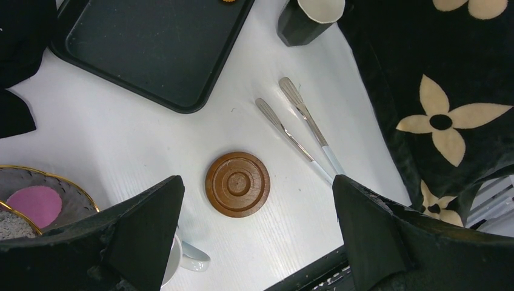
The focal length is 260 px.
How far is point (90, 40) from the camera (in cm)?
39.7
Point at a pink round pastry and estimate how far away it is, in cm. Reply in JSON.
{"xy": [36, 200], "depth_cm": 33.0}
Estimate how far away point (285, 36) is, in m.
0.476
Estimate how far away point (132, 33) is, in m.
0.415
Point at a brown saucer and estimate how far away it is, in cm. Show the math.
Location: (238, 176)
Endpoints: (205, 184), (270, 184)
Span in the image = 270 - 205 = 65 px
Real span: about 10.8 cm
Distance from the camera = focal length * real span / span in the image = 260 * 10.8 / 65 = 43.2 cm
